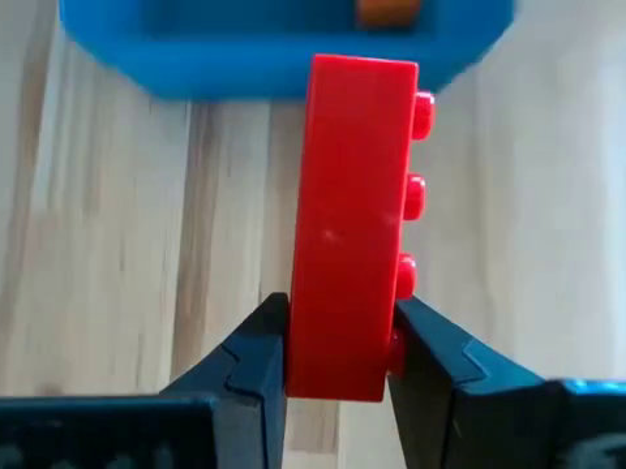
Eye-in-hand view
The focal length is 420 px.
**Question:** Of the two upright gridlines in a rule-of-thirds overlay, which one, left or right, is closer to the blue tray at 204,50?
a. right
b. left
**Answer:** b.

**Question:** To keep the part of the blue tray at 204,50 in the shot while discarding one half, right or left, which half goes?
a. left
b. right
**Answer:** b.

